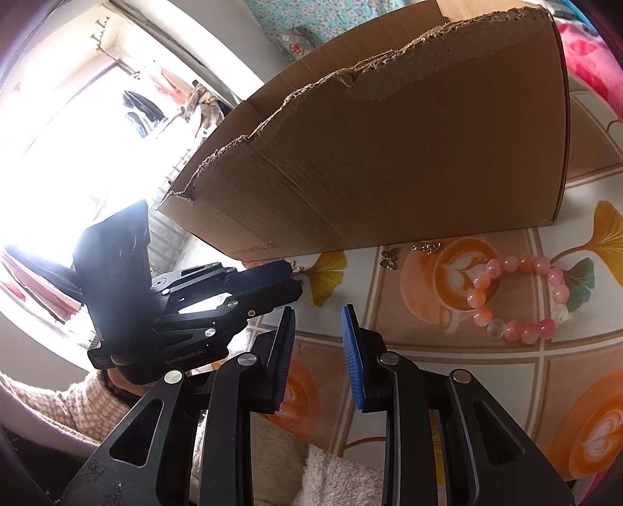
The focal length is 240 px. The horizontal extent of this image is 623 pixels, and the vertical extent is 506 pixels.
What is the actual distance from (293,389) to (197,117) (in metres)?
2.165

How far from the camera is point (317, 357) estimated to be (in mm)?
141

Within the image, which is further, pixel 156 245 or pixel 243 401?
pixel 156 245

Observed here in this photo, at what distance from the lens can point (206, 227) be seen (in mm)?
194

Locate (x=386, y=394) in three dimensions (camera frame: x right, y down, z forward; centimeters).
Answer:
(2.3, 4.6, 6.8)

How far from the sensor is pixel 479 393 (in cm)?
5.3

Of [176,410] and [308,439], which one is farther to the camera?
[308,439]

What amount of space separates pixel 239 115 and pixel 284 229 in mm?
222

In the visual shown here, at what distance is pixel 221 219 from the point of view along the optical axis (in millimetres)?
174

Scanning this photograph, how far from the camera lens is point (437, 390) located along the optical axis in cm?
6.6

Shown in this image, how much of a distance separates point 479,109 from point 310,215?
108mm

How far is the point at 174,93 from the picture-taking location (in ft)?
5.345

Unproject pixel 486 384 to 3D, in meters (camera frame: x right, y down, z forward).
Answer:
(0.076, 0.058, 0.076)

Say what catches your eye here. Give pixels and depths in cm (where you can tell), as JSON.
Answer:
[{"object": "butterfly charm", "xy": [389, 259], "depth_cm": 14.6}, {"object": "torn cardboard box", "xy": [389, 156], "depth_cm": 8.8}, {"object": "small gold charm", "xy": [426, 245], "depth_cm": 13.3}, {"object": "fluffy white cloth", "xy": [335, 479]}, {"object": "pink bead bracelet", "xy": [518, 300]}]

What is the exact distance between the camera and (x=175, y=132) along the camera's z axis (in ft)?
6.396

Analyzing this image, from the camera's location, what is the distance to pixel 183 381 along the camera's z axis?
0.207ft

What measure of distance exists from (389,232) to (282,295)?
3.19 inches

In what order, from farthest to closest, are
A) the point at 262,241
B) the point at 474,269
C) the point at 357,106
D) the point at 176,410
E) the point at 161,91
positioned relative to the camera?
the point at 161,91 → the point at 262,241 → the point at 474,269 → the point at 357,106 → the point at 176,410
